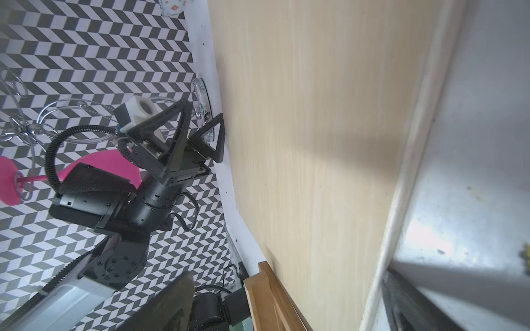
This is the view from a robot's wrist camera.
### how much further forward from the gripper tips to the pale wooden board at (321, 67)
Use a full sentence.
Moving straight along its axis, the tool tip reaches the level of the pale wooden board at (321, 67) after 5.5 centimeters.

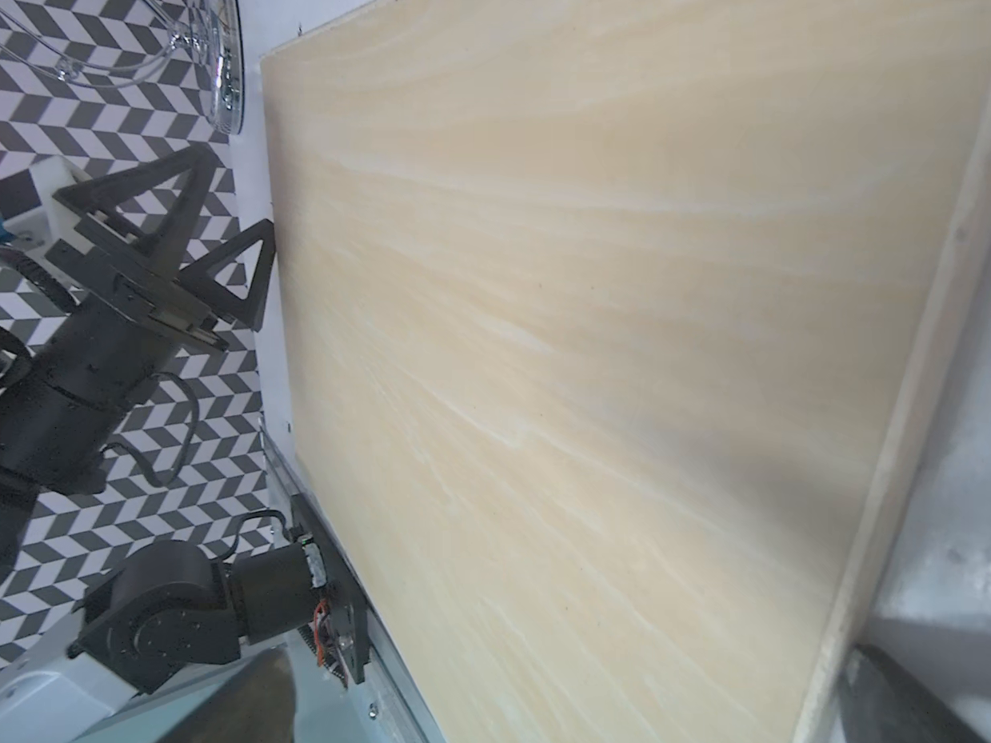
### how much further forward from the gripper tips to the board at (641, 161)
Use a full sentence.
Moving straight along its axis, the tool tip reaches the level of the board at (641, 161) after 5.8 centimeters.

